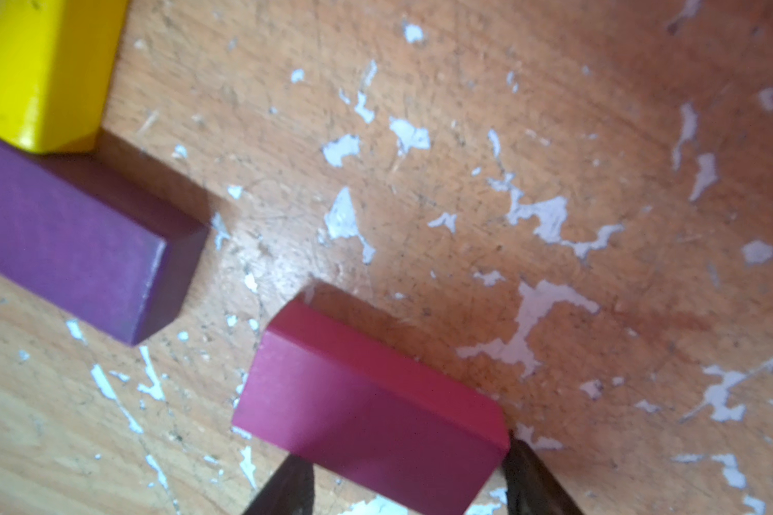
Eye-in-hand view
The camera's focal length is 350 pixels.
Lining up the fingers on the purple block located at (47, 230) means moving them 79 mm left and 61 mm up.
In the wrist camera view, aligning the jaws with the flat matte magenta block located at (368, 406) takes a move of 10 mm left and 26 mm up.
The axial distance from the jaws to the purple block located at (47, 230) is 6 mm.
